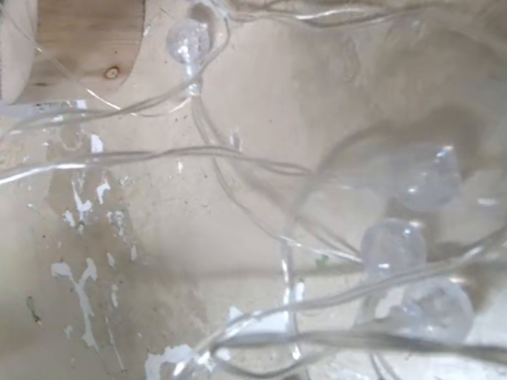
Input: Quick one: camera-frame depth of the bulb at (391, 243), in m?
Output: Its depth is about 0.141 m.
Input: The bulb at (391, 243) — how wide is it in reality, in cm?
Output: About 1.9 cm, judging by the image.
